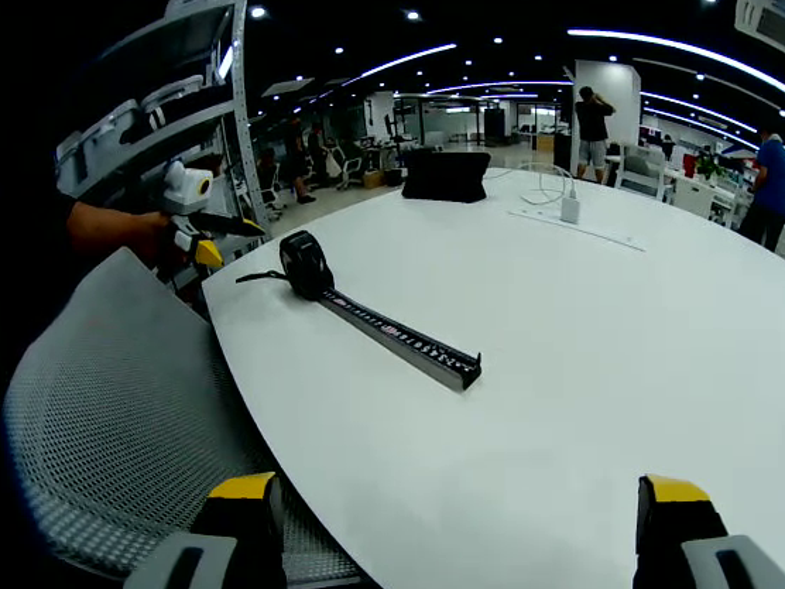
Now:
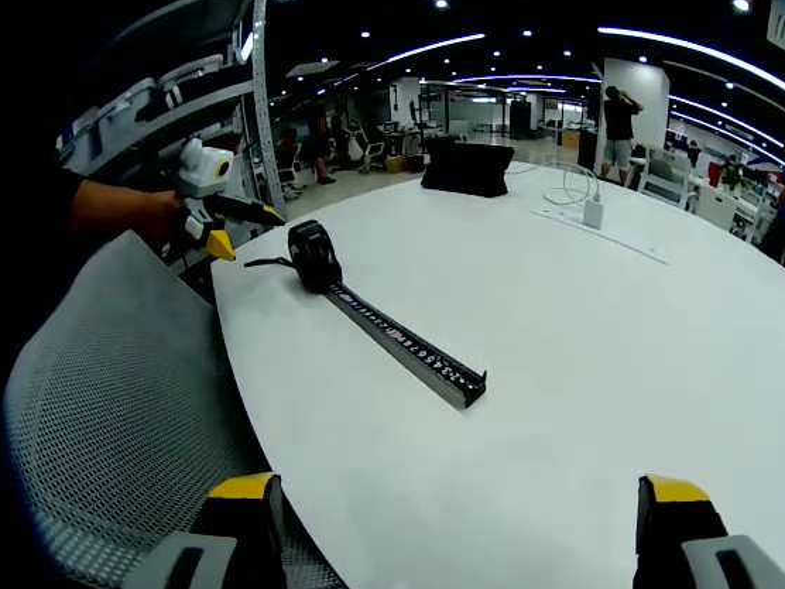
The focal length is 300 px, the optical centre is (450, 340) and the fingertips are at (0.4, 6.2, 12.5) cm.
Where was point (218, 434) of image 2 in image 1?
[220, 432]
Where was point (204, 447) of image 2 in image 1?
[208, 442]
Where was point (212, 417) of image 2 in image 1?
[214, 417]
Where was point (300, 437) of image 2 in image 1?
[303, 429]
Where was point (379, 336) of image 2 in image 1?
[375, 334]
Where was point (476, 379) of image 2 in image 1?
[471, 362]
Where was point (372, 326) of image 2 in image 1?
[367, 326]
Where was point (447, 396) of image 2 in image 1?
[444, 380]
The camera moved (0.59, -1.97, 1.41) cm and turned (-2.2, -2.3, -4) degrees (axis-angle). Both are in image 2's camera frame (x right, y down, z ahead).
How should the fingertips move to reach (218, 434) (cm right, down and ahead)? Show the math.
Same point in image 1: (220, 432)
Lens distortion: too large to triangulate
Depth ≈ 19.5 cm
Right of the camera ≈ -20.4 cm
Down from the camera ≈ 8.3 cm
Offset = (right, down, depth) - fingertips = (-20.4, 8.3, 19.5) - (0.4, 6.2, 12.5) = (-20.8, 2.1, 7.0) cm
Between the fingers? no
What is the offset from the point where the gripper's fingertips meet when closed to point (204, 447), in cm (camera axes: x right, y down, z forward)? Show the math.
Same point in image 1: (208, 442)
Lens distortion: too large to triangulate
Depth ≈ 16.3 cm
Right of the camera ≈ -19.2 cm
Down from the camera ≈ 8.3 cm
Offset = (right, down, depth) - fingertips = (-19.2, 8.3, 16.3) - (0.4, 6.2, 12.5) = (-19.6, 2.1, 3.8) cm
Between the fingers? no
